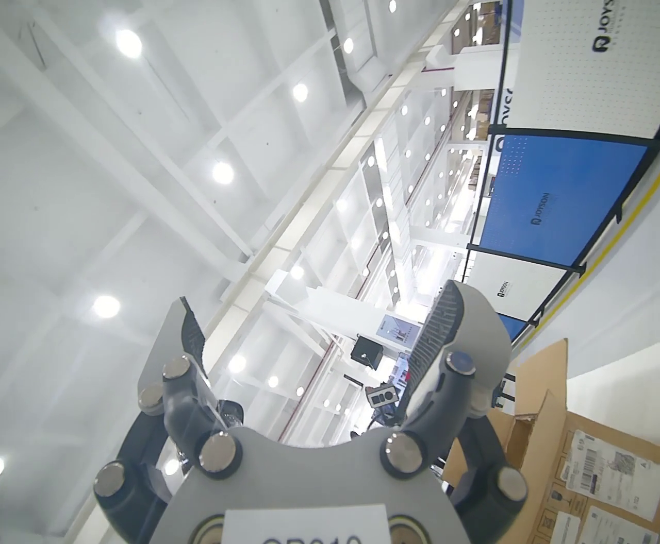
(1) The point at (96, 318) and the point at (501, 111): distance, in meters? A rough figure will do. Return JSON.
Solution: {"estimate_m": 5.38}
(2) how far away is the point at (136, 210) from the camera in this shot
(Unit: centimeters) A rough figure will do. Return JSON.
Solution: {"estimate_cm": 362}
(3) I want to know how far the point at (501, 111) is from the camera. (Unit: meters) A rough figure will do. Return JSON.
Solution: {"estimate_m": 1.78}
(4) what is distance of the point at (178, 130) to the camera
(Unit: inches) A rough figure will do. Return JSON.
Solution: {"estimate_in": 144}
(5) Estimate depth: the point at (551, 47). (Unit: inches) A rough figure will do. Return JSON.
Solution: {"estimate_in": 52}
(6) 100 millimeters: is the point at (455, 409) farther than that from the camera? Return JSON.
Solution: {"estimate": false}
